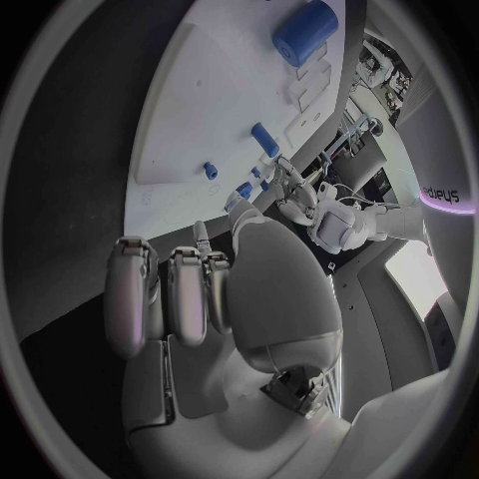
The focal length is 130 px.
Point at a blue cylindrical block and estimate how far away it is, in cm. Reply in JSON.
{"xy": [271, 149], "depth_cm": 13.7}
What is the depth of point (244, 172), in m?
0.251
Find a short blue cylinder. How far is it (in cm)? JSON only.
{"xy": [210, 170], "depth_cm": 13.8}
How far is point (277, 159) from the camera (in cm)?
27.3
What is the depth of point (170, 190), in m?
0.150
